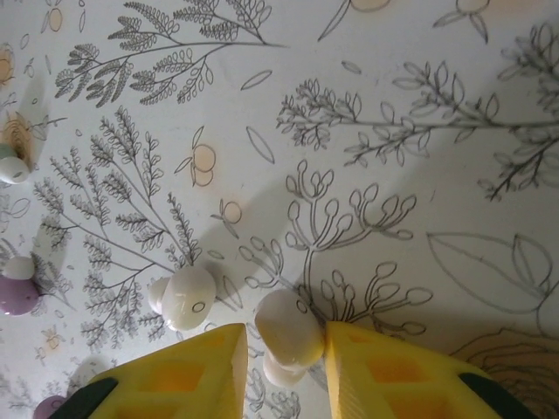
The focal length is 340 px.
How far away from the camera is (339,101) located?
3.46 inches

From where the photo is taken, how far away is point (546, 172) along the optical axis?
6.9 cm

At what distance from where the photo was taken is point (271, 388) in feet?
0.349

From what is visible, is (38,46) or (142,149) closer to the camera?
(142,149)

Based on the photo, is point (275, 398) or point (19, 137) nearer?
point (275, 398)

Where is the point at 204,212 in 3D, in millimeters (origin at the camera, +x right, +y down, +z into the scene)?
(-25, 1, 113)

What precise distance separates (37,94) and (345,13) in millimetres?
144

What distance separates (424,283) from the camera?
82 millimetres

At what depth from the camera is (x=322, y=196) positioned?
0.304 feet

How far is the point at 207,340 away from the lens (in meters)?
0.079

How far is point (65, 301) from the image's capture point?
6.22 inches

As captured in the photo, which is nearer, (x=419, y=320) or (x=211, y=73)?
(x=419, y=320)

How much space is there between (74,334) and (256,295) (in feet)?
0.351

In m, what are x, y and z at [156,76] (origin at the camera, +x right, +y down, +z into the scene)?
(-0.043, -0.046, 0.118)

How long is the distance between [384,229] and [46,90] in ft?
0.513

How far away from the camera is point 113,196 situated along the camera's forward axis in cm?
13.4

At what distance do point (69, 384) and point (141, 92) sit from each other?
0.472ft
